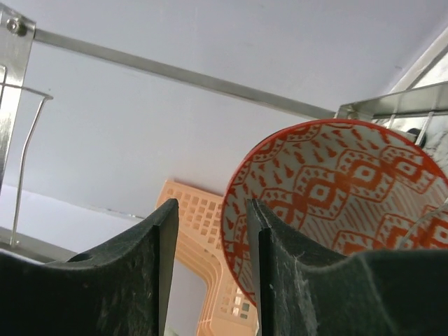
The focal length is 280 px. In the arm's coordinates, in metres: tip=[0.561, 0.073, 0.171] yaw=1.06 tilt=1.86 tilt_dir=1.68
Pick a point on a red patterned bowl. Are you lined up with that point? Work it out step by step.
Red patterned bowl: pixel (336, 202)
Going straight down, the gripper lands at: (225, 207)
Gap right in the picture ~ 0.023 m
Gap up in the picture ~ 0.007 m
Picture right, in the arm's axes = (cos(yaw), sin(yaw)) = (cos(1.06), sin(1.06)) = (0.489, 0.872)
Picture up, in the arm's axes = (-sin(yaw), cos(yaw)) = (-0.872, 0.489)
Move = gap right * picture right + gap up * picture up = 0.023 * (0.489, 0.872) + 0.007 * (-0.872, 0.489) = (0.005, 0.023) m
Target = tip + move = (0.561, 0.073) + (0.005, 0.023) = (0.566, 0.096) m
Distance to move = sqrt(0.005**2 + 0.023**2) = 0.024 m
Lined up (within 0.02 m)? 0.024 >= 0.02, so no
